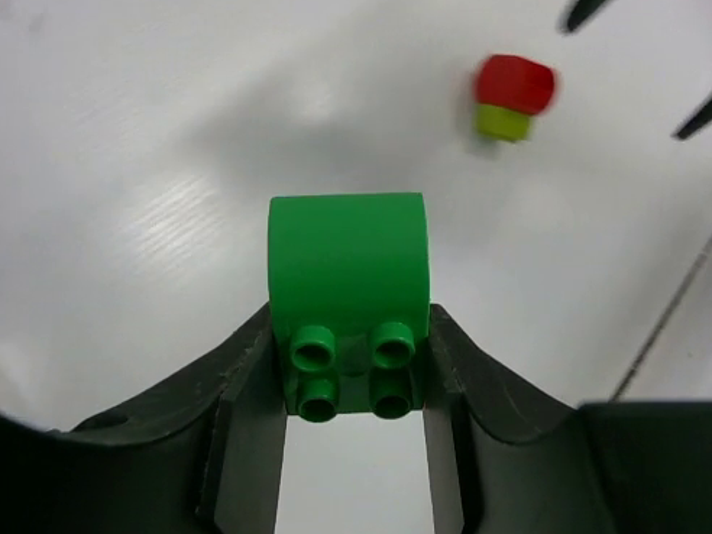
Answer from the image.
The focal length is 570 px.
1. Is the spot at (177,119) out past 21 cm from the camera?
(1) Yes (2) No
1
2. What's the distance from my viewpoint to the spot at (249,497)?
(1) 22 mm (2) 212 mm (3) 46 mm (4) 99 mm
4
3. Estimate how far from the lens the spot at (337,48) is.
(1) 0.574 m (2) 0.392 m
2
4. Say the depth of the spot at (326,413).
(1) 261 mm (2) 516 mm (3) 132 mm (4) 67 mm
3
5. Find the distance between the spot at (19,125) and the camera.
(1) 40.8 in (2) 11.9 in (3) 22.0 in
2
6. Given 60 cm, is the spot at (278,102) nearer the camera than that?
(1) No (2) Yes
2
